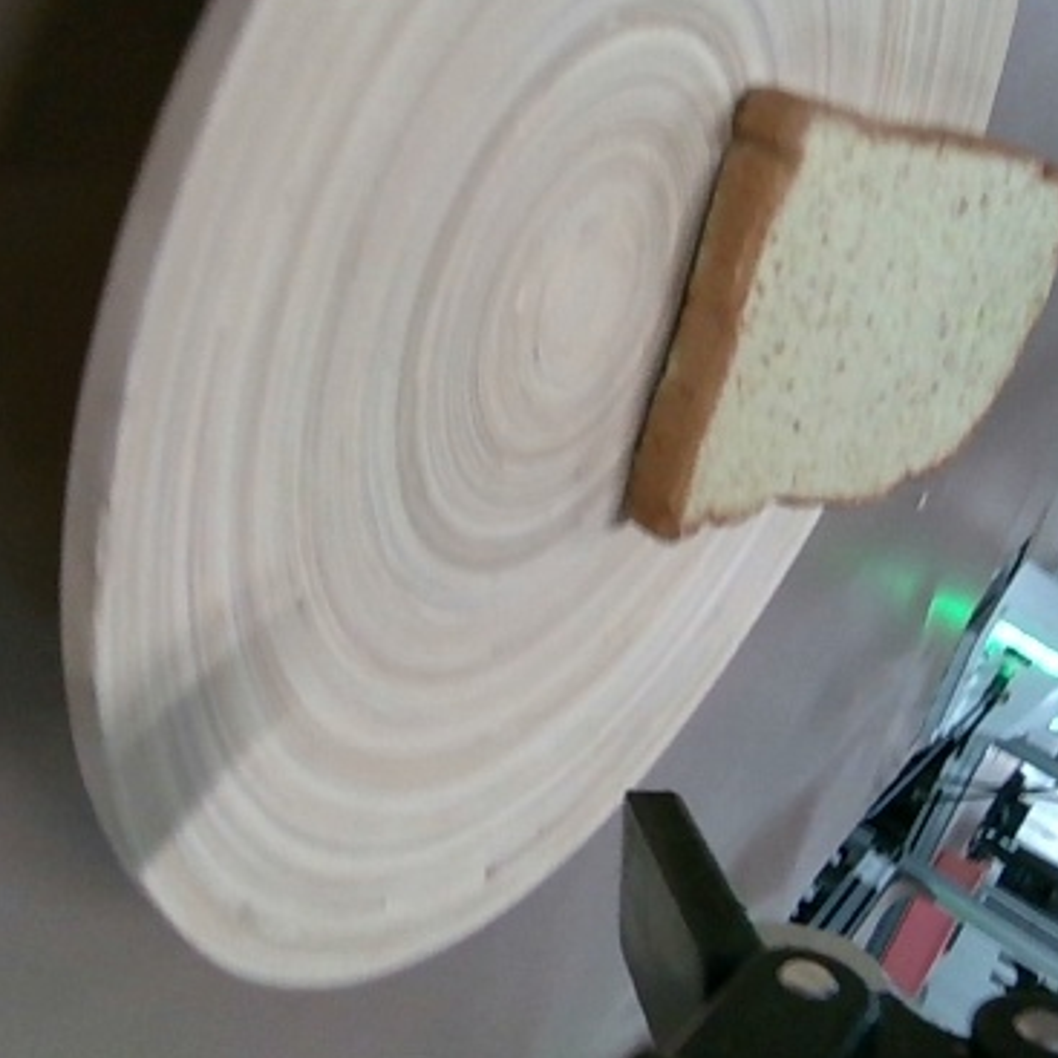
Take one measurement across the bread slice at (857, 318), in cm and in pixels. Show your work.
Physical size ≈ 10.6 cm
Endpoints: (803, 504), (914, 128)
Size in pixels = √((914 − 803)² + (504 − 128)²) = 392 px
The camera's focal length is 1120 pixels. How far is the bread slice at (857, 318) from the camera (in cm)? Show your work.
Distance from the camera = focal length × physical size / size in pixels = 1120 × 10.6 / 392 = 30.3 cm
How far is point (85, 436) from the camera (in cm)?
12.3
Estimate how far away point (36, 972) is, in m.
0.220
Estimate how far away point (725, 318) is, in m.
0.271
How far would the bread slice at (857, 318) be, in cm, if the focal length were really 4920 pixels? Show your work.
Distance from the camera = focal length × physical size / size in pixels = 4920 × 10.6 / 392 = 133.0 cm
